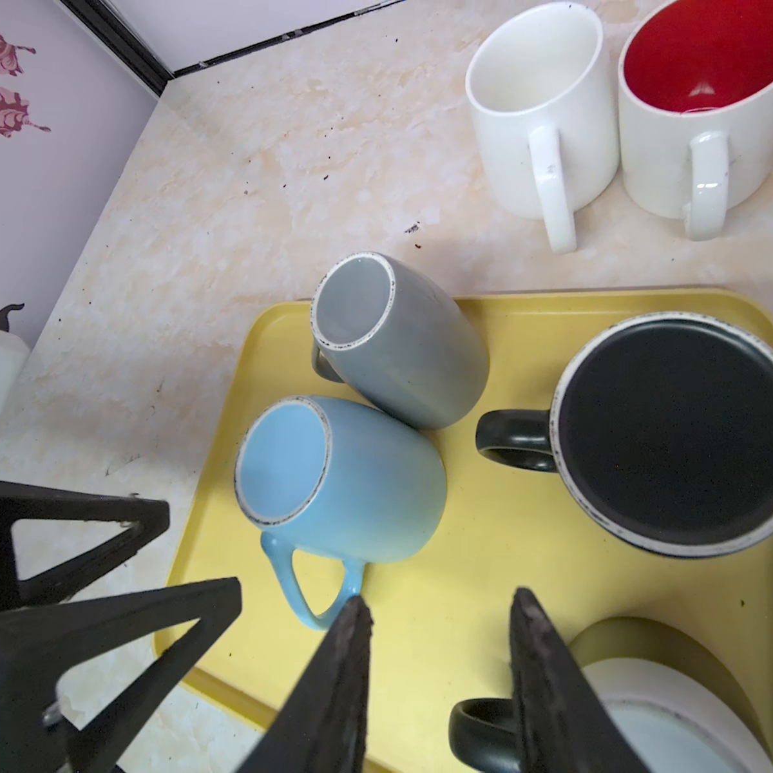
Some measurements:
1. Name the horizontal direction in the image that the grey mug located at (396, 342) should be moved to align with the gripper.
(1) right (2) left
1
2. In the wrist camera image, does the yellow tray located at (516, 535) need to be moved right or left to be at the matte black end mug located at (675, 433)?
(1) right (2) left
1
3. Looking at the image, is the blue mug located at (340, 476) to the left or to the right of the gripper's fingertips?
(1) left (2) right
1
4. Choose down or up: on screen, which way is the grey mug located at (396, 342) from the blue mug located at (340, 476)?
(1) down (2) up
2
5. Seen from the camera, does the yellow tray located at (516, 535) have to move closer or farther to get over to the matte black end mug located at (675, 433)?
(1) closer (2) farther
1
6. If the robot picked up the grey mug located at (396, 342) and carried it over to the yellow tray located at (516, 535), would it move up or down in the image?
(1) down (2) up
1
